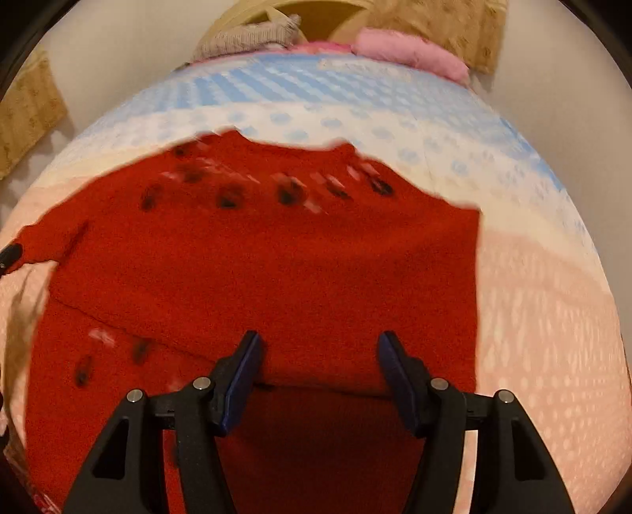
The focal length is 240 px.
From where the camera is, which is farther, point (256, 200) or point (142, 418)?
point (256, 200)

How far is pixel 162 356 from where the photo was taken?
11.7 centimetres

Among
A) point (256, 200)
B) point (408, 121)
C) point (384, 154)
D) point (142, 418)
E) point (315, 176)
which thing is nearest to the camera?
point (142, 418)

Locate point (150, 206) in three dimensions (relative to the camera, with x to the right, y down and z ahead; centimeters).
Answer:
(-15.6, -6.1, 17.9)

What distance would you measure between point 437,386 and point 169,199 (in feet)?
0.769

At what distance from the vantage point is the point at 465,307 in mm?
140

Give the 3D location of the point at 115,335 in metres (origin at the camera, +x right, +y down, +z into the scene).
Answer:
(-0.144, 0.044, 0.122)

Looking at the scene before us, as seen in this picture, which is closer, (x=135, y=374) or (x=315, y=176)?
(x=135, y=374)

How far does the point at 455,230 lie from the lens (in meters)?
0.169

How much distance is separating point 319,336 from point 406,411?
0.065m

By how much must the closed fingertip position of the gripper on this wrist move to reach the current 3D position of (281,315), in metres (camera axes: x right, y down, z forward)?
(-0.022, -0.013, 0.002)

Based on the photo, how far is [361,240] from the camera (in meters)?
0.167

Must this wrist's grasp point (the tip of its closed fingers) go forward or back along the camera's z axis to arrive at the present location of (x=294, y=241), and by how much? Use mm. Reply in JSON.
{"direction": "forward", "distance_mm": 30}

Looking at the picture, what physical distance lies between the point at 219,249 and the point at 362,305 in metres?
0.100

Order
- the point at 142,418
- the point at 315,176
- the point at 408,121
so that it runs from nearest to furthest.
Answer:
the point at 142,418 < the point at 315,176 < the point at 408,121

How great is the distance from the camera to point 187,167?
0.217 metres

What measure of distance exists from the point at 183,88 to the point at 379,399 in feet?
2.799

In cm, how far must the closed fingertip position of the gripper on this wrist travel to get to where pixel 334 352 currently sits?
1.2

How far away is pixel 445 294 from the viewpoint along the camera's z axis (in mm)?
143

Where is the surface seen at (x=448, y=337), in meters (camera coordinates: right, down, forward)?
(0.077, 0.039, 0.127)

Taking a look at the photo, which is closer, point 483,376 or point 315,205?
point 483,376

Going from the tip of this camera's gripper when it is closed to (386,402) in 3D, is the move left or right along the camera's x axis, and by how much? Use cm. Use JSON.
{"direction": "right", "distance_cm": 3.3}

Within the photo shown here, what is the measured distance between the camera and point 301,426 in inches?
4.11

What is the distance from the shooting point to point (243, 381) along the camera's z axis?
0.276 feet

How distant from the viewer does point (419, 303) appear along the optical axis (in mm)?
139

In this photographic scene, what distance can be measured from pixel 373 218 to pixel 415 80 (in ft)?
2.406
